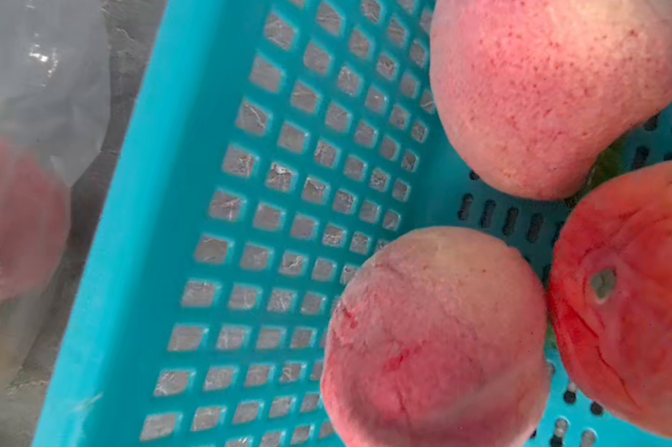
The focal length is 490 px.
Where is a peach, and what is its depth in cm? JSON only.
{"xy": [436, 358], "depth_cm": 11.5}
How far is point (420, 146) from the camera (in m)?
0.180
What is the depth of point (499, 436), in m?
0.122
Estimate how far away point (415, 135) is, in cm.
17.8
